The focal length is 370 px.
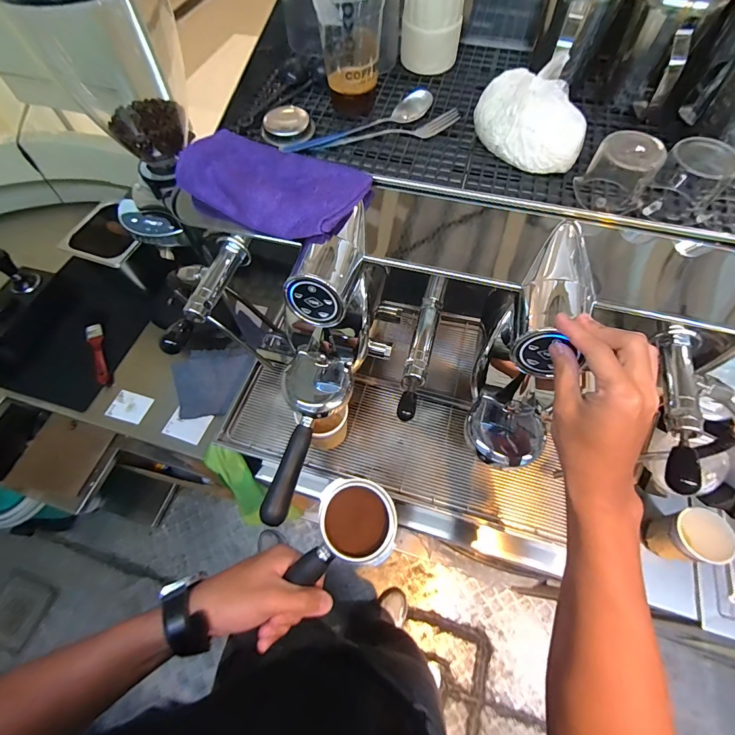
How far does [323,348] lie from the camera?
48.6 centimetres

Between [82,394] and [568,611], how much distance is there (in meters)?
1.193

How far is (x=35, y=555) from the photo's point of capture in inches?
56.69

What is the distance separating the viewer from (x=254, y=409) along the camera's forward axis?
658 mm

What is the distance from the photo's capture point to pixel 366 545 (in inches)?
13.33

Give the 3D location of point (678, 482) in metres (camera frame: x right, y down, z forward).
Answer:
(0.279, 0.104, 0.332)

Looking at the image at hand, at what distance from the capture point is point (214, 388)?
0.770 metres

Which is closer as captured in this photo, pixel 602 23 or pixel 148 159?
pixel 602 23

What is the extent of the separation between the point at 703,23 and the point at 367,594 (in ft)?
5.021

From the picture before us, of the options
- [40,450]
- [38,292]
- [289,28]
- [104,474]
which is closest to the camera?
[289,28]

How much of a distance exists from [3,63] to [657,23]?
1320 mm

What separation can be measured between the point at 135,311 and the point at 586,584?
947mm

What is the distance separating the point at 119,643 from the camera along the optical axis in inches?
12.80

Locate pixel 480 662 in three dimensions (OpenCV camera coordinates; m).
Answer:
(0.373, 0.976, 1.223)

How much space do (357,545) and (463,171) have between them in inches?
16.63

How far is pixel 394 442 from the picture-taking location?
627mm

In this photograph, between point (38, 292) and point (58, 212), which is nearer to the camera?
point (38, 292)

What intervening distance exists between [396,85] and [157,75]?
1.677 feet

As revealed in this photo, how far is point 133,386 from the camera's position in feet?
2.686

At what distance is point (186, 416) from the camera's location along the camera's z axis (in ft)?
2.444

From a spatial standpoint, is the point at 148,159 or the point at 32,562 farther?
the point at 32,562

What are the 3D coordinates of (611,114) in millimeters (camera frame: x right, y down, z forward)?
(309, -320, 467)

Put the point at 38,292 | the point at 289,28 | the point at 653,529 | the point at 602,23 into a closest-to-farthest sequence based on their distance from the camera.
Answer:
1. the point at 602,23
2. the point at 289,28
3. the point at 653,529
4. the point at 38,292
